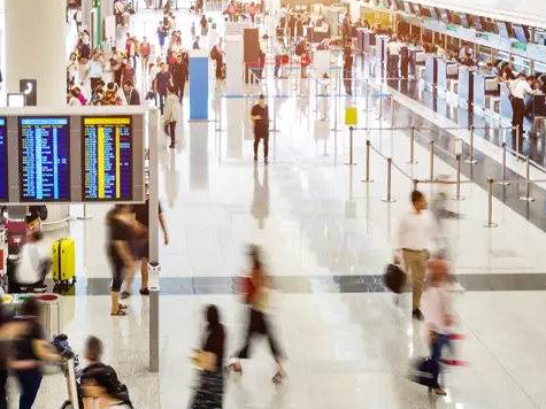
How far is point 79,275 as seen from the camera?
16.8 metres

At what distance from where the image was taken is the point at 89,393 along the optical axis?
8.49 metres

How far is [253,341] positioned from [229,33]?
27252 mm

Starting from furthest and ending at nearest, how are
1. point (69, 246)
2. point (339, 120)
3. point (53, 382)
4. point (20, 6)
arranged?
1. point (339, 120)
2. point (20, 6)
3. point (69, 246)
4. point (53, 382)

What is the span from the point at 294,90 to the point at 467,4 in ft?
19.6

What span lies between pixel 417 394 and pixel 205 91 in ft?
73.8

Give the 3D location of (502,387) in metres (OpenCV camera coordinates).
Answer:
(1.94, 1.55, 12.39)

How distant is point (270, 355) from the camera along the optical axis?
13237 millimetres

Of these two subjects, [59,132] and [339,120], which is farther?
[339,120]

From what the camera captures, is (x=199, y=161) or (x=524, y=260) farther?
(x=199, y=161)

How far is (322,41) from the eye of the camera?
56606 mm

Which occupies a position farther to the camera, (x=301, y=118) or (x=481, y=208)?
(x=301, y=118)

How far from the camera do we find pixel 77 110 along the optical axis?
12536 millimetres

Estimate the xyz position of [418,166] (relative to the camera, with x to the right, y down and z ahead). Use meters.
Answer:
(2.59, -0.68, 26.04)

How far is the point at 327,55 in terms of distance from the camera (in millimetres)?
42638

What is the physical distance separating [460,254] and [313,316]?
3853mm

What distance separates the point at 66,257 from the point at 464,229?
20.5ft

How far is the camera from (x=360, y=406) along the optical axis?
11.8 m

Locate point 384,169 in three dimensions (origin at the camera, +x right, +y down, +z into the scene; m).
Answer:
(1.93, -0.61, 25.43)

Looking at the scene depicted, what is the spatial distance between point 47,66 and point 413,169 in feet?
24.3

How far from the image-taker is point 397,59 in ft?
151

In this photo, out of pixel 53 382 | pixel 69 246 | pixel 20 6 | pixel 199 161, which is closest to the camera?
pixel 53 382

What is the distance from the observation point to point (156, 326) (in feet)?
41.0
